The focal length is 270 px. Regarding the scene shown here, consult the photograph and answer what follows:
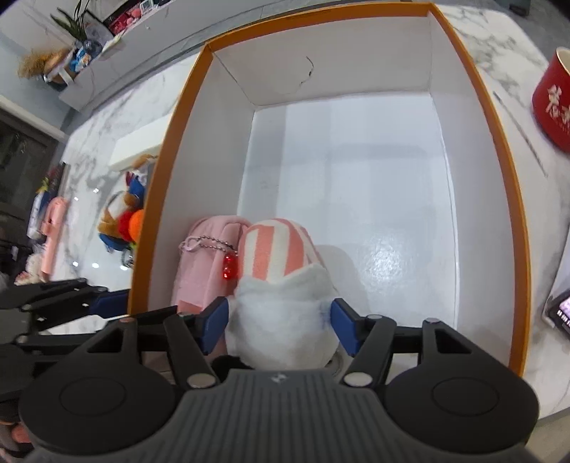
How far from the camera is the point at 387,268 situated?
20.1cm

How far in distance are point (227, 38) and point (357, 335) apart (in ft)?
0.841

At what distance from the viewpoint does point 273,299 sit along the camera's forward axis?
12.7 cm

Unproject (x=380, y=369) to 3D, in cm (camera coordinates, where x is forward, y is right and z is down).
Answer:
(6.1, 2.6, 3.4)

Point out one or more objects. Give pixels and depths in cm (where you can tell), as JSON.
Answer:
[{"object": "pink-and-white striped plush slipper", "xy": [278, 256], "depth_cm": 13.4}, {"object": "bead chain", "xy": [229, 268]}]

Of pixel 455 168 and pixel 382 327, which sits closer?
pixel 382 327

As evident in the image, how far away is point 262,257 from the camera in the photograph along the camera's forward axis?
13.6cm

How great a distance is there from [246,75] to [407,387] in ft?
0.944

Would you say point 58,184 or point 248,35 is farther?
point 58,184

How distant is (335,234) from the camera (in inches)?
8.82

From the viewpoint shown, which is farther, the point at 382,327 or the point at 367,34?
the point at 367,34

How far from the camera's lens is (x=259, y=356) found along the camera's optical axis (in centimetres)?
12.1

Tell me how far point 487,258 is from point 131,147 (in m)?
0.438

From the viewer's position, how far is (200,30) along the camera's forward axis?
3.927 ft

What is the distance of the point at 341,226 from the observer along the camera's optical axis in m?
0.224

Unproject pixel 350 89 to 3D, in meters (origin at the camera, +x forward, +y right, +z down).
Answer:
(0.243, 0.072, -0.161)

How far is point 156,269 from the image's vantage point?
0.166m

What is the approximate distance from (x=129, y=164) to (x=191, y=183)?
0.235 metres
